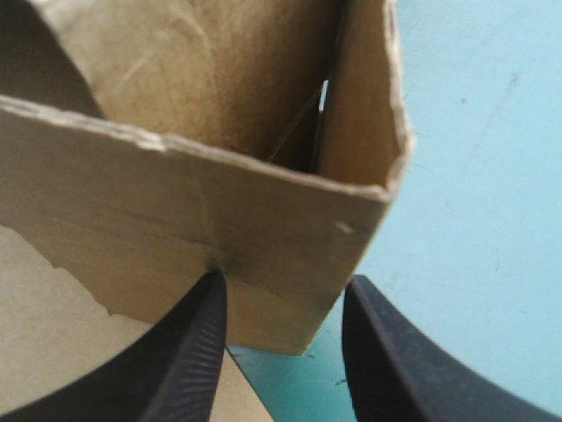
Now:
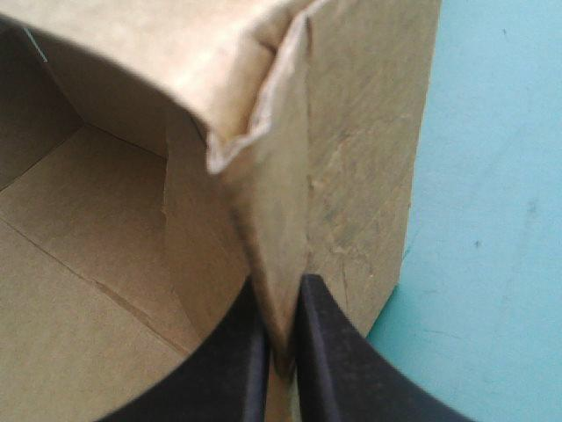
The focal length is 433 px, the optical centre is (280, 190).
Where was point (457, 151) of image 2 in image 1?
[462, 19]
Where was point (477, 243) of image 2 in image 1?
[463, 100]
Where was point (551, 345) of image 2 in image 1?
[507, 185]
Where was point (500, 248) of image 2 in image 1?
[481, 106]
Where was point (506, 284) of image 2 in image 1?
[480, 135]
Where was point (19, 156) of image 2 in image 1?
out of view
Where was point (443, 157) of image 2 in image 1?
[448, 22]
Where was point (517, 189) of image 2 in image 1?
[506, 60]
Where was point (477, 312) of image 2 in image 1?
[452, 154]
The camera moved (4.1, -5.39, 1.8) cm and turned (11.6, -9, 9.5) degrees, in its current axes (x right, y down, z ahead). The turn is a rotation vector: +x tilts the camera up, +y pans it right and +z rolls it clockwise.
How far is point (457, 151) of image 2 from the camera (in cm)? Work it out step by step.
In image 1: (462, 19)
Lens distortion: small
With the camera's turn undone = (462, 19) rotated by (-11.6, 9, -9.5) degrees = (508, 72)
Parallax in y = 72 - 151 = -79 px
Pixels from centre = 72 - 190 = -118 px
Depth = (focal length * move down - pixels from centre * move ahead) / parallax = (433 * (-5.39) - (-118) * 1.8) / (-79) = (-2333.87 - (-212.4)) / (-79) = -2121.47 / (-79) = 26.9 cm
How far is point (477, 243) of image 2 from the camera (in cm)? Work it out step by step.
In image 1: (463, 100)
Lens distortion: small
With the camera's turn undone = (463, 100) rotated by (-11.6, 9, -9.5) degrees = (531, 149)
Parallax in y = 149 - 243 = -94 px
Pixels from centre = 149 - 190 = -41 px
Depth = (focal length * move down - pixels from centre * move ahead) / parallax = (433 * (-5.39) - (-41) * 1.8) / (-94) = (-2333.87 - (-73.8)) / (-94) = -2260.07 / (-94) = 24.0 cm
